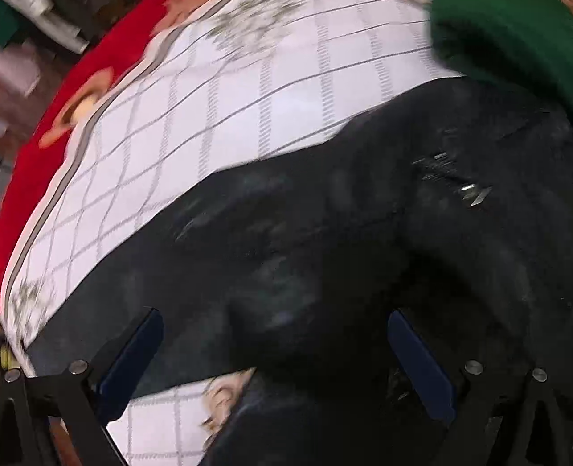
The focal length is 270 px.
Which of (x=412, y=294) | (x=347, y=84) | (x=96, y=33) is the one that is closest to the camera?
(x=412, y=294)

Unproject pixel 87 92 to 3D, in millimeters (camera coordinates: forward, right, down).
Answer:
(305, -311, -220)

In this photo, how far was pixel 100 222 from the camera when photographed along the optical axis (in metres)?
0.25

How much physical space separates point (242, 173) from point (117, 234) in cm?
14.7

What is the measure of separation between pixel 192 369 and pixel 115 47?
490mm

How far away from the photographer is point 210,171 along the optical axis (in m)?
0.23

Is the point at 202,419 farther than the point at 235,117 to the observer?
No

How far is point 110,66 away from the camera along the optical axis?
30.7cm

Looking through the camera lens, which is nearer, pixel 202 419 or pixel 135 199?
pixel 202 419

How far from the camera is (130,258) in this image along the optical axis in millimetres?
218

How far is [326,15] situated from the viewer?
0.26 metres

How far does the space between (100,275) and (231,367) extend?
0.16 metres

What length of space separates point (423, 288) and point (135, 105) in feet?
1.18

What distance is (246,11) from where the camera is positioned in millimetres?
289

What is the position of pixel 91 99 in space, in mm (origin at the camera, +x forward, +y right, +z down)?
(297, -290, -199)

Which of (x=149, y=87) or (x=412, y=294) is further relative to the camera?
(x=149, y=87)

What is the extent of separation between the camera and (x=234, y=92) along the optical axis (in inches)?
9.88

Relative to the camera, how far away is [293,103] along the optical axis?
234 mm

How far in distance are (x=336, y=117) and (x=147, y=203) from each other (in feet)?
0.63

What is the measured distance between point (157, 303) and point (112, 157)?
0.19 metres

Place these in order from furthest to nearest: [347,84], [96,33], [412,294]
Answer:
[96,33] → [347,84] → [412,294]

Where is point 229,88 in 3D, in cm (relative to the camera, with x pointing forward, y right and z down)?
(25.4, -5.9, -15.1)

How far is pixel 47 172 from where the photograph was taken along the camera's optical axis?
0.28 m
